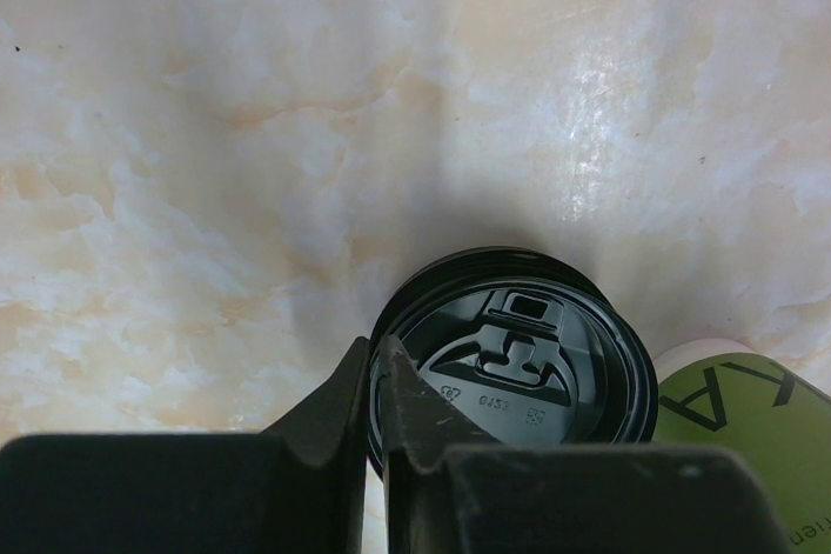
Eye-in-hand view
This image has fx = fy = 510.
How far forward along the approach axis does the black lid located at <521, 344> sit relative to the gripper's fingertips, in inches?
Around 0.2 in.
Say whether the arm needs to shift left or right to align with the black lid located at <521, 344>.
Right.
